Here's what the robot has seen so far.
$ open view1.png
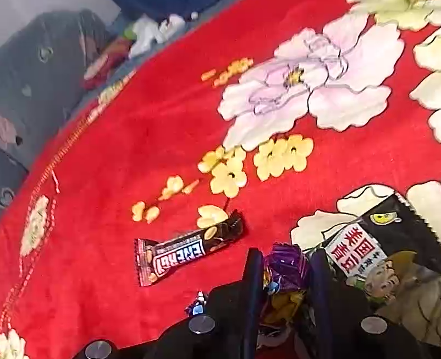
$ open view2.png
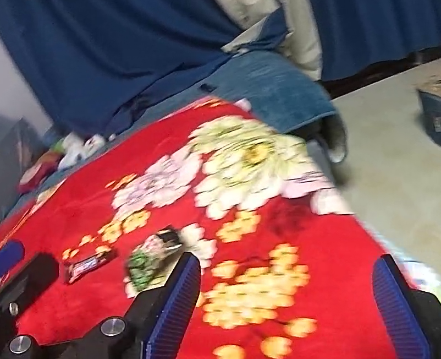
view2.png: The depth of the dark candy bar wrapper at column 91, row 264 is 397 mm.
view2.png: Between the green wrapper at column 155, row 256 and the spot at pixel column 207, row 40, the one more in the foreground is the green wrapper at column 155, row 256.
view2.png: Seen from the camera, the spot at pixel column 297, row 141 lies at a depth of 398 mm.
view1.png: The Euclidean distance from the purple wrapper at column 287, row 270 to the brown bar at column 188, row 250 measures 100 mm.
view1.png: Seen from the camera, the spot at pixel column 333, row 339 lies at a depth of 70 mm.
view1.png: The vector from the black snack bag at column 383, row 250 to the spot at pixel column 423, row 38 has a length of 161 mm.
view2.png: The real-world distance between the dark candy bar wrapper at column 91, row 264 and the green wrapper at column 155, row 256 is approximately 119 mm.
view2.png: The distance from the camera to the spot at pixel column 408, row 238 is 873 mm.
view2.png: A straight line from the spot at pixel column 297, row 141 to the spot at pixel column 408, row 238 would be 696 mm long.
